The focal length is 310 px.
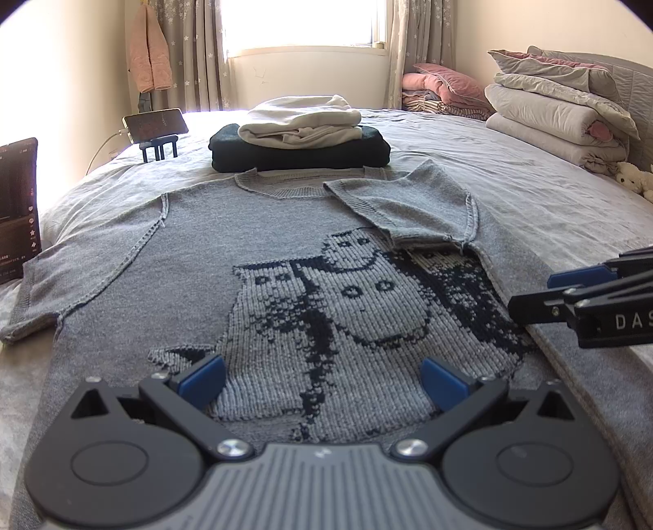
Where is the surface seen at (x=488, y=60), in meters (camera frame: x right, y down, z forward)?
(1.322, -1.796, 1.631)

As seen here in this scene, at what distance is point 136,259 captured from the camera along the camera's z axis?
0.220 meters

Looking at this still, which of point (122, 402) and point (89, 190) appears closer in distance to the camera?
point (122, 402)

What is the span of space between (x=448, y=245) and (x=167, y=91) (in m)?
2.400

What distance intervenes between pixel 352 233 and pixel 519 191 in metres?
0.338

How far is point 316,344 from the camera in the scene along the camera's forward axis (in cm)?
15.6

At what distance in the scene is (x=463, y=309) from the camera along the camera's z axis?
17.3 cm

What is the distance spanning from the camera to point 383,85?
211.1 cm

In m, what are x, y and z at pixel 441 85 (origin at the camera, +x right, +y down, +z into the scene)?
(0.824, -1.386, 1.637)

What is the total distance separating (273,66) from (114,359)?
98.56 inches

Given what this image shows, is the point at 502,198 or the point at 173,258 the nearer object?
the point at 173,258

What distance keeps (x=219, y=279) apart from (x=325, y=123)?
312 mm

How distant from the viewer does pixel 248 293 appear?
188 millimetres

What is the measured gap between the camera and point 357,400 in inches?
5.03

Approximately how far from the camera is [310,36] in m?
1.881

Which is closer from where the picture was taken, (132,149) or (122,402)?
(122,402)

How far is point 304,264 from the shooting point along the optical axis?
0.215 m

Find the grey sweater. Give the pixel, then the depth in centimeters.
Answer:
(286, 294), 18.8 centimeters
